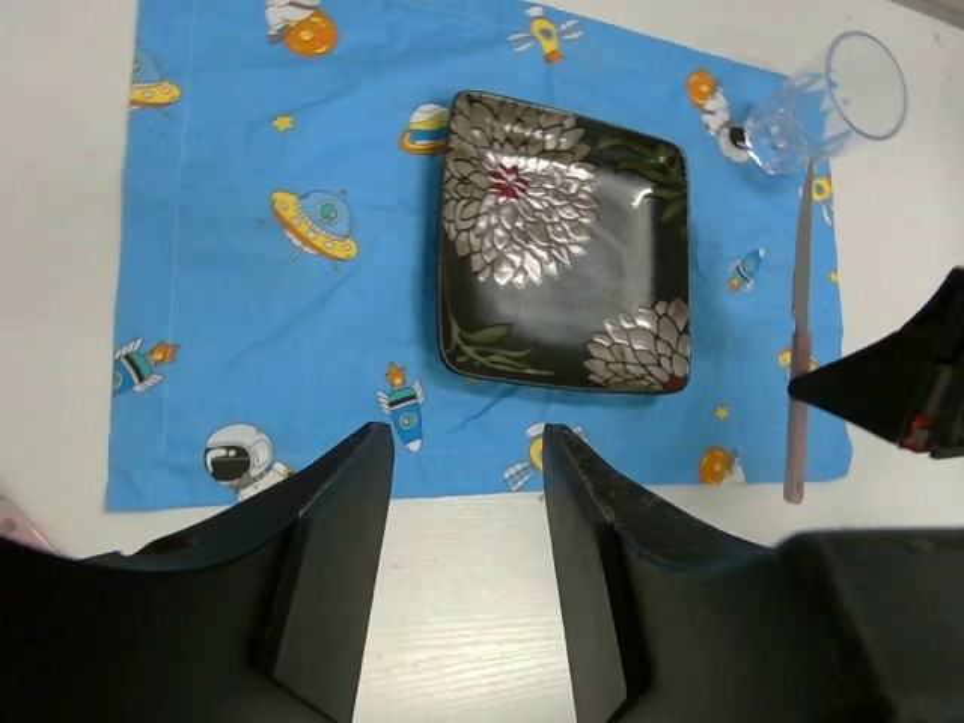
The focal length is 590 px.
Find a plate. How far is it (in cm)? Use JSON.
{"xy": [564, 255], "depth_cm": 41.6}
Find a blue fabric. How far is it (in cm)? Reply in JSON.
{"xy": [252, 330], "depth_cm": 34.2}
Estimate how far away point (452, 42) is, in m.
0.408
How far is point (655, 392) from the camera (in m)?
0.408
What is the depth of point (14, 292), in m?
0.306
